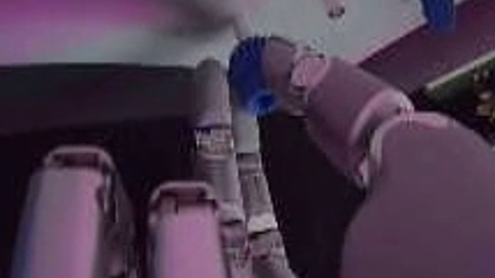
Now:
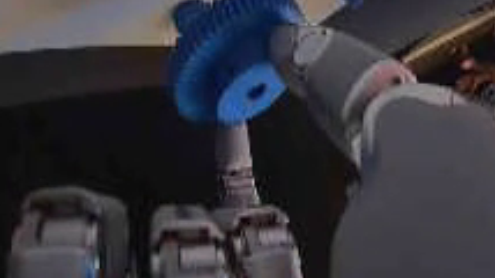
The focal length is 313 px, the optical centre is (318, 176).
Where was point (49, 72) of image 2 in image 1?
[45, 94]
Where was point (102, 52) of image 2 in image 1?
[120, 68]
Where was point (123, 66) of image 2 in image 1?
[147, 88]
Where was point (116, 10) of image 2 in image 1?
[143, 8]
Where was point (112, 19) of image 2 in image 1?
[135, 22]
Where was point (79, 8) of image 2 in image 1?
out of view
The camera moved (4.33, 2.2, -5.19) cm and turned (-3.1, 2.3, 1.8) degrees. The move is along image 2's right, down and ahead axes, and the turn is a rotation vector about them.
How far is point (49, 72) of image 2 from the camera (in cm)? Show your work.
Match in image 1: (45, 94)
Lens distortion: too large to triangulate
Estimated depth ≈ 16.0 cm
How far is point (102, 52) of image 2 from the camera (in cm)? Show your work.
Match in image 1: (120, 68)
Lens distortion: too large to triangulate
Estimated depth ≈ 18.2 cm
